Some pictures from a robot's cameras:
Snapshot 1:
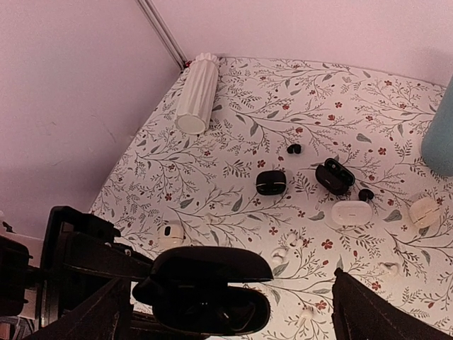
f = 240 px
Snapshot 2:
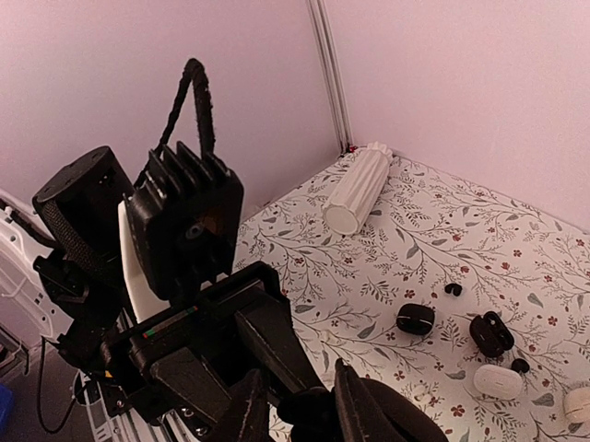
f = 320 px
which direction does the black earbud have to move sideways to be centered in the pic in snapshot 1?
left
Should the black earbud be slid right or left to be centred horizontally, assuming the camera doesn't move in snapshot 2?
left
